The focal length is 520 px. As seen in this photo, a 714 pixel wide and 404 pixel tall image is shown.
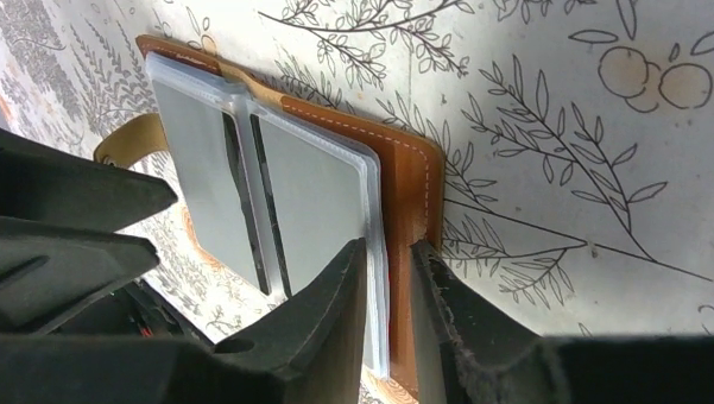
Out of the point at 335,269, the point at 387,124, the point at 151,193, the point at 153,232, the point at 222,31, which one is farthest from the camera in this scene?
the point at 153,232

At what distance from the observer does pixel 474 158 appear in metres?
0.123

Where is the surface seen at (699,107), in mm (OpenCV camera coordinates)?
(58, -16, 82)

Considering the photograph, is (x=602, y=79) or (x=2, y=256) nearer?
(x=602, y=79)

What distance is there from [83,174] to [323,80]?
127mm

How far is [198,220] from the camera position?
24.3 centimetres

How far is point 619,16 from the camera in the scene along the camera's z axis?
0.278 feet

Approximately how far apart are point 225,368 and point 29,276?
181mm

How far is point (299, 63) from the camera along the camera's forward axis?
156mm

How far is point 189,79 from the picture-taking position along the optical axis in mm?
194

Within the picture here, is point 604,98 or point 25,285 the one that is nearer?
point 604,98

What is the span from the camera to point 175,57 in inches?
8.25

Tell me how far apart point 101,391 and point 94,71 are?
12.37 inches

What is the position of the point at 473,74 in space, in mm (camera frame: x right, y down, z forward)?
(26, -29, 112)

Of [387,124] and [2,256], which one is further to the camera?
[2,256]

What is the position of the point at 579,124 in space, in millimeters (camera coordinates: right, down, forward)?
(44, -16, 99)

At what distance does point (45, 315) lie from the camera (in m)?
0.197

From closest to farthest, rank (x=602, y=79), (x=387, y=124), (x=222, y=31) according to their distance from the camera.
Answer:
1. (x=602, y=79)
2. (x=387, y=124)
3. (x=222, y=31)

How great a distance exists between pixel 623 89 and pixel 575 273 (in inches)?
1.81

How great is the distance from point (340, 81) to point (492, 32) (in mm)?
54

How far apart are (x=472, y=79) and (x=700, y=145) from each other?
0.048 m

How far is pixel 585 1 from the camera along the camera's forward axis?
88 mm

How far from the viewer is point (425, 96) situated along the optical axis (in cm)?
12.6
